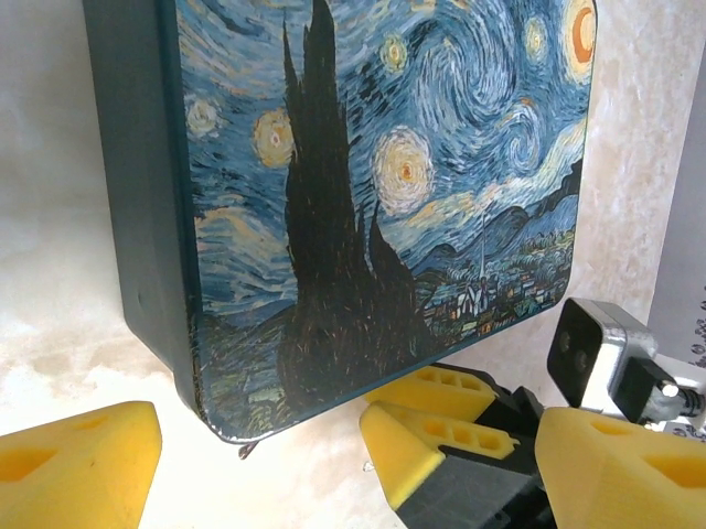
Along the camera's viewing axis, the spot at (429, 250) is 13 centimeters out.
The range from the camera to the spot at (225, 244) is 9 centimeters.
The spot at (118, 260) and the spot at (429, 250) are 10 centimeters apart.
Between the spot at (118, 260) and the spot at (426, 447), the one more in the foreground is the spot at (118, 260).
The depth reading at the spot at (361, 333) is 12 centimeters.
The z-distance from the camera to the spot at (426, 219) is 13 centimeters.
